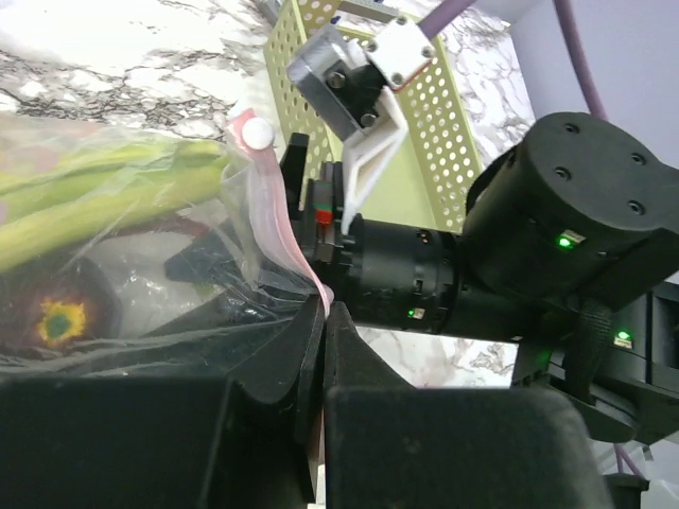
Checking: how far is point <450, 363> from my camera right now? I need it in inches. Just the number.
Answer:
19.2
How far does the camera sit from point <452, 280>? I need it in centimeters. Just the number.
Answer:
19.8
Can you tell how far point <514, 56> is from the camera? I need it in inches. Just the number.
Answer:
30.9
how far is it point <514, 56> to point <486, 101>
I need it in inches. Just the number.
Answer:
7.2
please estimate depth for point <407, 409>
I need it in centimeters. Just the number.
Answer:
3.2
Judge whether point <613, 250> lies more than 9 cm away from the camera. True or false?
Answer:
true
